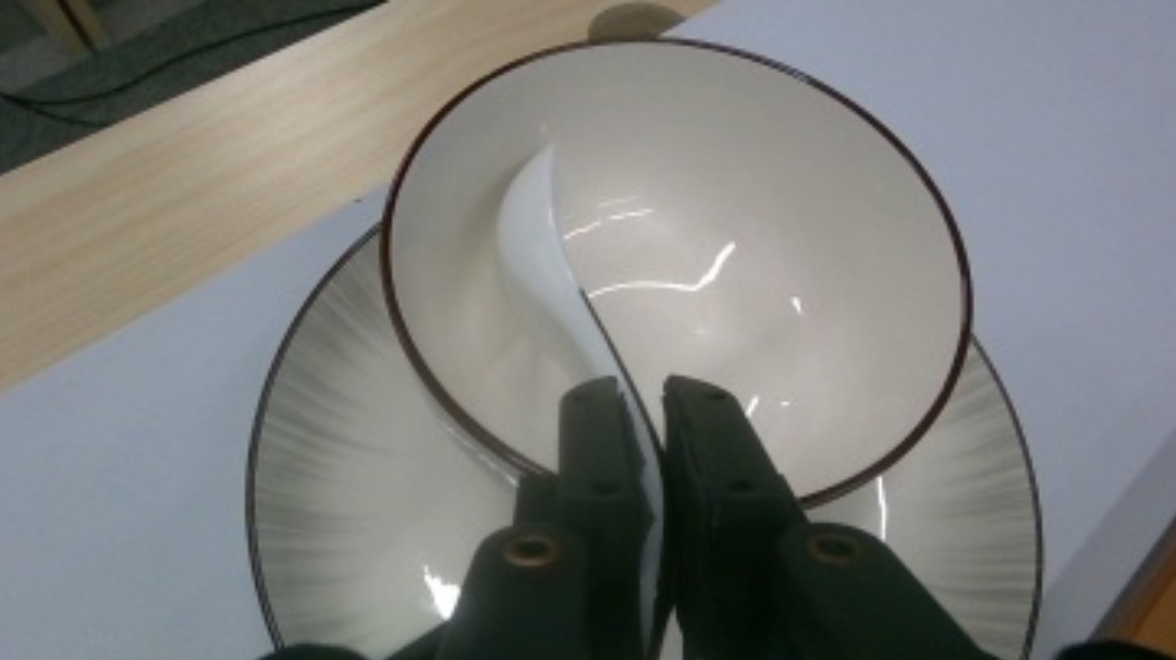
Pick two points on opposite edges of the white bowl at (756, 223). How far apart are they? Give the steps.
True span ≈ 11.4 cm
Edge pixels: (383, 233), (968, 293)
Apparent span = √((968 - 383)² + (293 - 233)²) = 588 px
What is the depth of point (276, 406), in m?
0.159
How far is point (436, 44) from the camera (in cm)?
29.2
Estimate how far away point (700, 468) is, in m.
0.082
